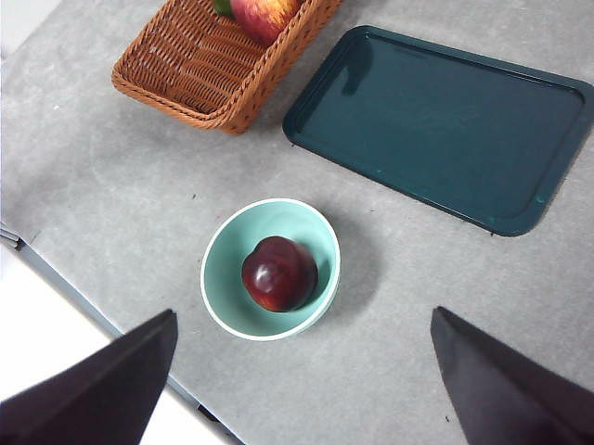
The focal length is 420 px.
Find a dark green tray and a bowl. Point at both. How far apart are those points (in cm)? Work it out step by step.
Dark green tray: at (445, 121), depth ~ 40.2 cm
Bowl: at (224, 297), depth ~ 37.1 cm
Offset across the image ~ 26.3 cm
Depth offset = 40.2 - 37.1 = 3.1 cm
Distance = sqrt(offset across the image**2 + depth offset**2) = sqrt(26.3**2 + 3.1**2) = 26.5 cm
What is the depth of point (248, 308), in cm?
37.5
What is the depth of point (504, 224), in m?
0.345
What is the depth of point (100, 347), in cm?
41.7
